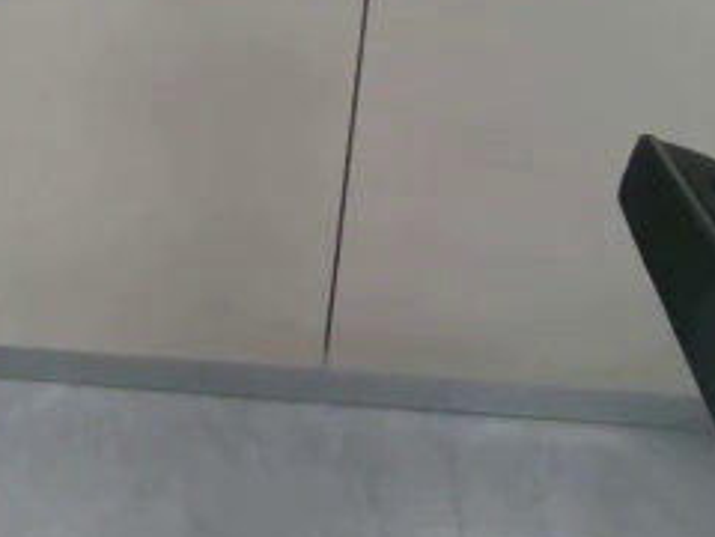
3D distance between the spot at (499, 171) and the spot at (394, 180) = 69mm
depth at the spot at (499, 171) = 671mm
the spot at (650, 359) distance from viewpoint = 814mm
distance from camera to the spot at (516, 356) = 807mm
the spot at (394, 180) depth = 673mm
